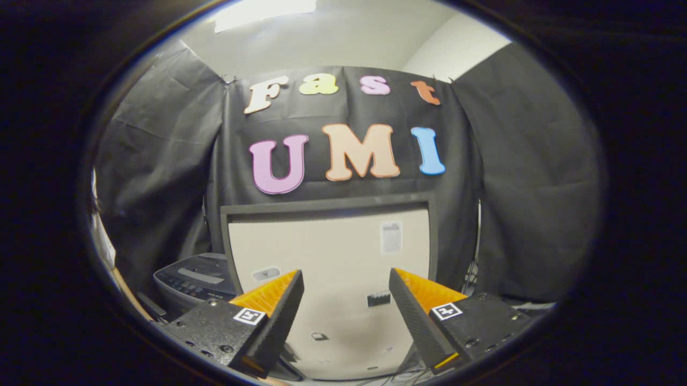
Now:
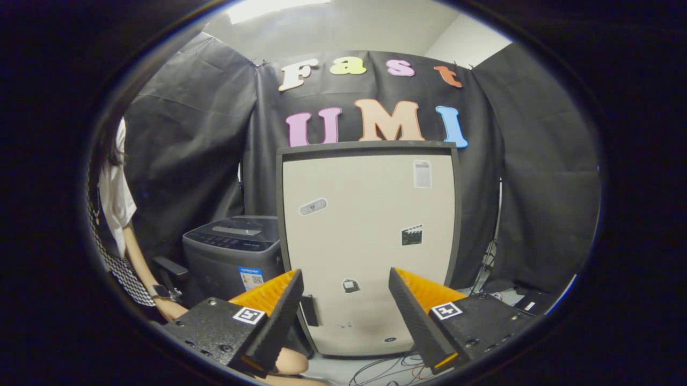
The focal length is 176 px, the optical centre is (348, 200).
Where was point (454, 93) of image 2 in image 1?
[431, 111]
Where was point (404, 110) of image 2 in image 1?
[377, 135]
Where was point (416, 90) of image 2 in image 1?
[390, 111]
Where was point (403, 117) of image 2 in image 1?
[376, 143]
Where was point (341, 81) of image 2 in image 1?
[310, 102]
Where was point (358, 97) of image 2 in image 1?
[326, 122]
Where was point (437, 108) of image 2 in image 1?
[412, 130]
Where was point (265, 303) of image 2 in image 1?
on the gripper
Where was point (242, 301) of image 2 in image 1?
on the gripper
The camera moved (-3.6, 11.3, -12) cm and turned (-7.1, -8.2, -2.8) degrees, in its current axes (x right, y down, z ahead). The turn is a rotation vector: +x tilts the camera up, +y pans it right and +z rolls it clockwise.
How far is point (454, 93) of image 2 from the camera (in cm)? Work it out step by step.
Same point in image 1: (431, 111)
Lens distortion: too large to triangulate
Depth by eye ≈ 72.1 cm
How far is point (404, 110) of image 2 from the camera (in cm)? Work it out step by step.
Same point in image 1: (377, 135)
Lens distortion: too large to triangulate
Depth by eye ≈ 74.9 cm
